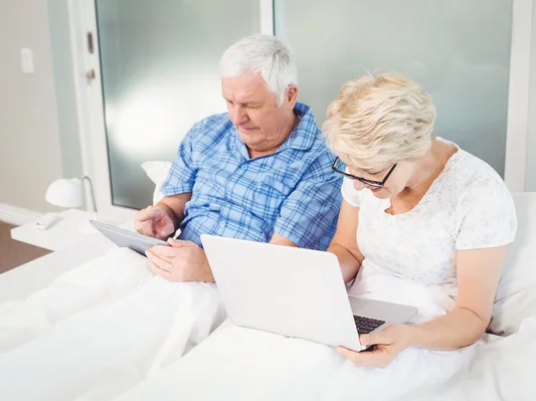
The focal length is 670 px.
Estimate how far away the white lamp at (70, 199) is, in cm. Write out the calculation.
Opposite edges: (83, 176), (83, 233)
True size ~ 19.0 cm
Size in the image = 233 - 176 = 57 px
Distance = focal length * true size / size in the image = 670 * 19.0 / 57 = 223.3 cm
